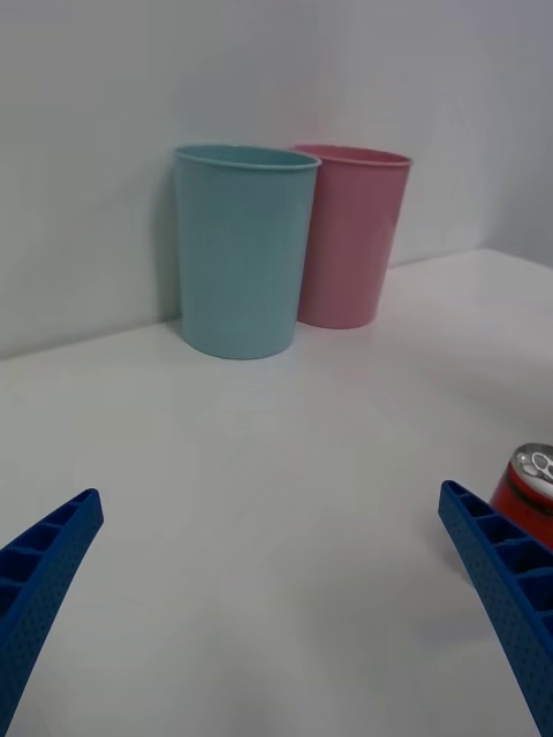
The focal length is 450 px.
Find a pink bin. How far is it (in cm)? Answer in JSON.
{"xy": [356, 209], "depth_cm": 55.9}
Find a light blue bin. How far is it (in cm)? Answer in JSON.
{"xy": [242, 232], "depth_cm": 47.5}
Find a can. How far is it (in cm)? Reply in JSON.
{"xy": [527, 487], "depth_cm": 26.8}
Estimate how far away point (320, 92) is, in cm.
61.3
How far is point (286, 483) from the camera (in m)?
0.387
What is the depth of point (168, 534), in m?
0.334
